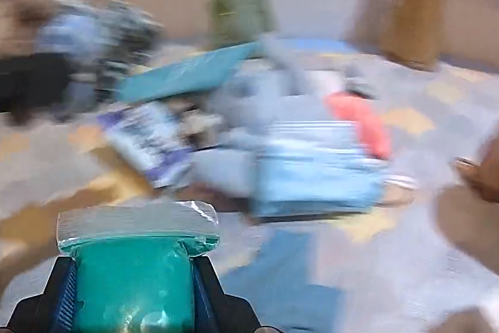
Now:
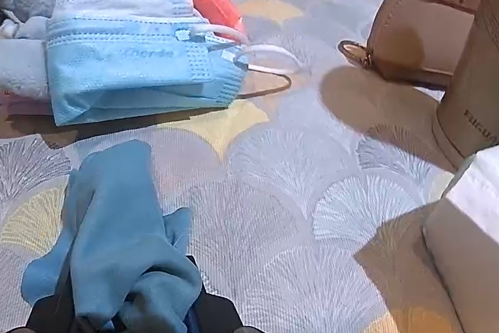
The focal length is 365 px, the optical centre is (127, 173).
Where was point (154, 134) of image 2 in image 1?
[318, 228]
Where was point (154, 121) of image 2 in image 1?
[319, 218]
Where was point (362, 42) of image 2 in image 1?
[474, 160]
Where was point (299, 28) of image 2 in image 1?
[427, 142]
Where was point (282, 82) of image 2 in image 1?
[408, 195]
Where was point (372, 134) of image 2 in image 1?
[460, 246]
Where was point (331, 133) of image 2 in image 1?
[432, 243]
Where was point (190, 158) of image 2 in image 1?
[339, 250]
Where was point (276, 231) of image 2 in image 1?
[382, 308]
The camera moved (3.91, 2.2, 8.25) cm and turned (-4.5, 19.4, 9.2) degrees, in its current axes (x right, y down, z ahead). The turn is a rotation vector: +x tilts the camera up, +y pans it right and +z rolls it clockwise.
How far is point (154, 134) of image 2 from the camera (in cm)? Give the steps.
Same point in image 1: (318, 228)
Lens distortion: too large to triangulate
Depth by eye: about 17.6 cm
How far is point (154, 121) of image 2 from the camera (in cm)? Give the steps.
Same point in image 1: (319, 218)
Lens distortion: too large to triangulate
Depth by eye: about 18.1 cm
